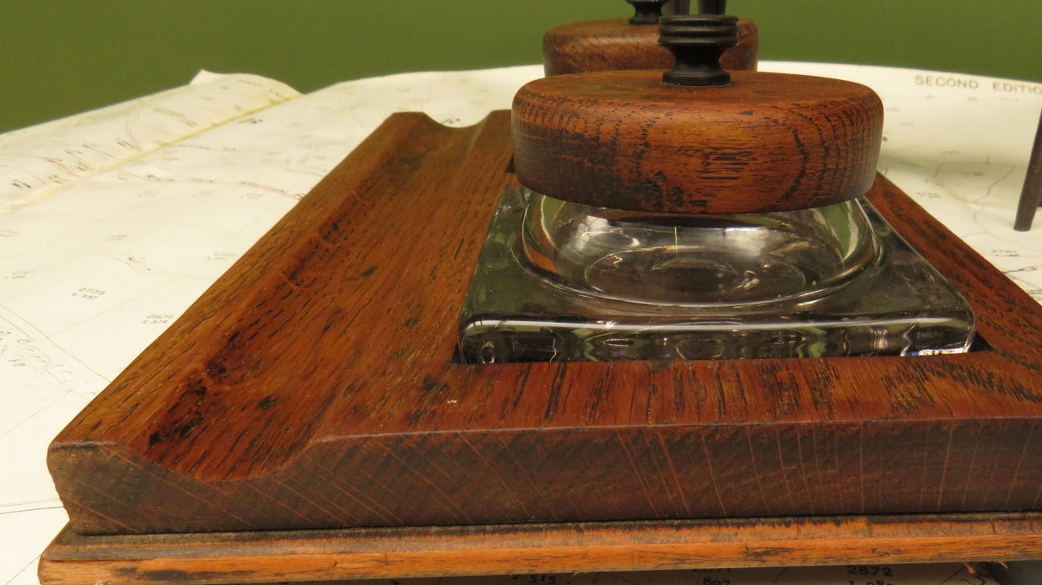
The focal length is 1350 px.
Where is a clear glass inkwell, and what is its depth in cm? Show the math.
Location: (700, 233)
Opposite edges: (495, 222), (945, 280)
Size in pixels = sqrt((945 - 495)^2 + (280 - 222)^2) = 454 px
Actual size ≈ 8.8 cm
Distance from the camera = focal length * actual size / size in pixels = 1350 * 8.8 / 454 = 26.2 cm
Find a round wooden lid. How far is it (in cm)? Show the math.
Location: (695, 133)
Opposite edges: (512, 130), (878, 137)
Size in pixels = sqrt((878 - 512)^2 + (137 - 130)^2) = 366 px
Actual size ≈ 6.9 cm
Distance from the camera = focal length * actual size / size in pixels = 1350 * 6.9 / 366 = 25.5 cm
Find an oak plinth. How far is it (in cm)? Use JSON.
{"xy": [561, 436], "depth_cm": 22.8}
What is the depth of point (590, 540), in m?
0.234
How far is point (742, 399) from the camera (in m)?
0.234
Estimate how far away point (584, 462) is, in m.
0.231
